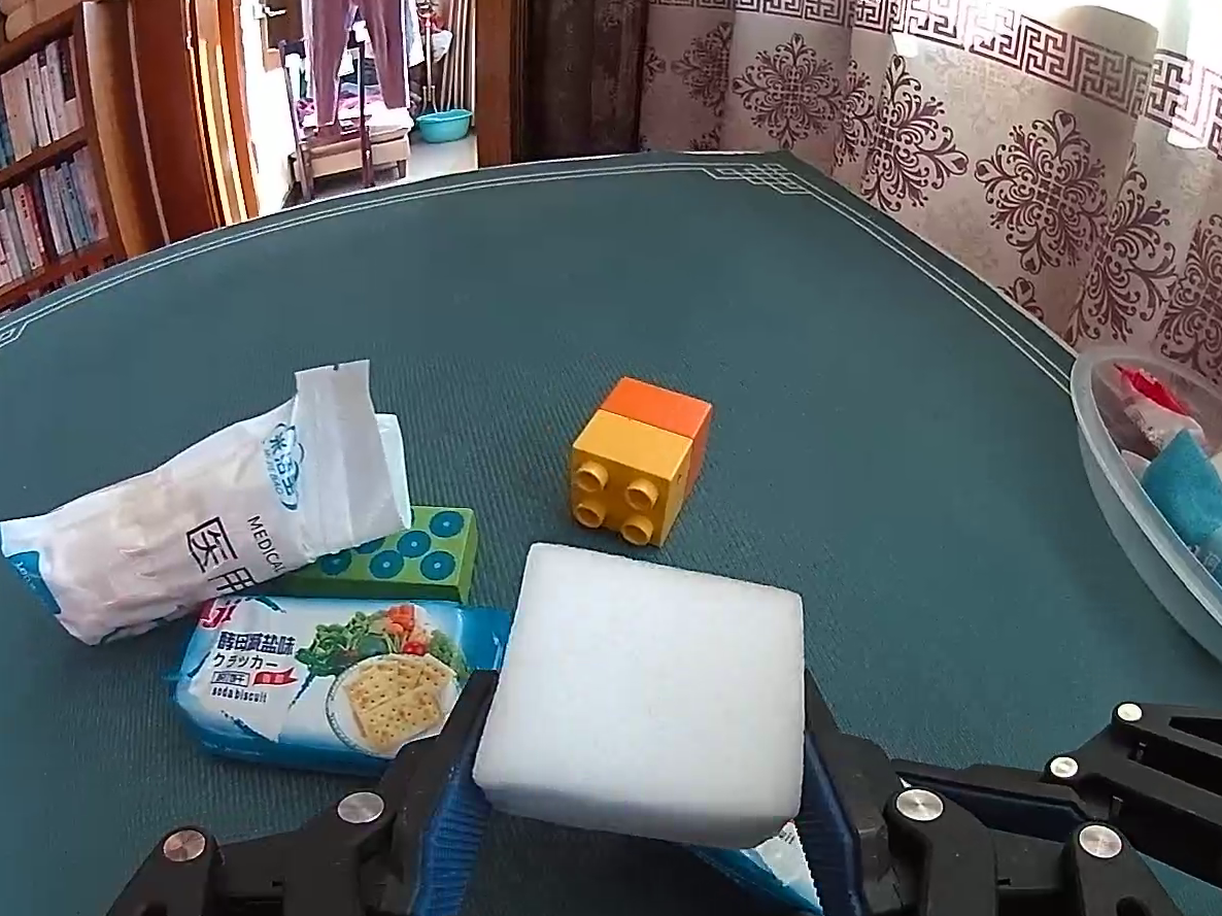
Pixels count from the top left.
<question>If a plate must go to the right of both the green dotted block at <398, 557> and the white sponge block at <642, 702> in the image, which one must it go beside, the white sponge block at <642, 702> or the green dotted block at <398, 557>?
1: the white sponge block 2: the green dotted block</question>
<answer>1</answer>
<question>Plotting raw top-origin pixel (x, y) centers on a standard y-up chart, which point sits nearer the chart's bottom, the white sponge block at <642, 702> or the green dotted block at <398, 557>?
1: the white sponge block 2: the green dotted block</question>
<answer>2</answer>
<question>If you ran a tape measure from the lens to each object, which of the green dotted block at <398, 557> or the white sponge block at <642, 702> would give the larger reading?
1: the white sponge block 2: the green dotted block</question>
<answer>2</answer>
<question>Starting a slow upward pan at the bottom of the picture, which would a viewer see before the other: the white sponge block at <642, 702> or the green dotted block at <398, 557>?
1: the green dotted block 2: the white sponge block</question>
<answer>2</answer>
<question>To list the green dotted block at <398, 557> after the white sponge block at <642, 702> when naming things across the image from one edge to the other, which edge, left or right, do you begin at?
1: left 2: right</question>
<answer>2</answer>
